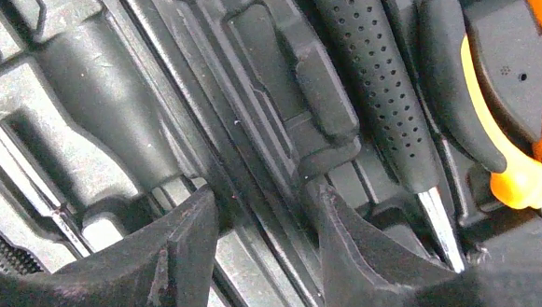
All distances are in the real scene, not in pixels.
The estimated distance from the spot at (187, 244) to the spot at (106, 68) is 3.4 inches.
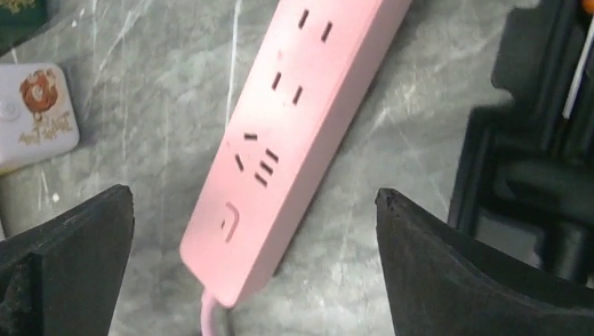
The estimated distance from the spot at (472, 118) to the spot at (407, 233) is 2.9 inches.
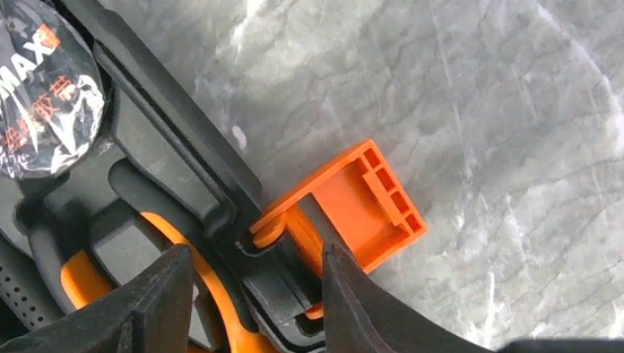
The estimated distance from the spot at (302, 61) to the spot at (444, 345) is 4.2 inches.
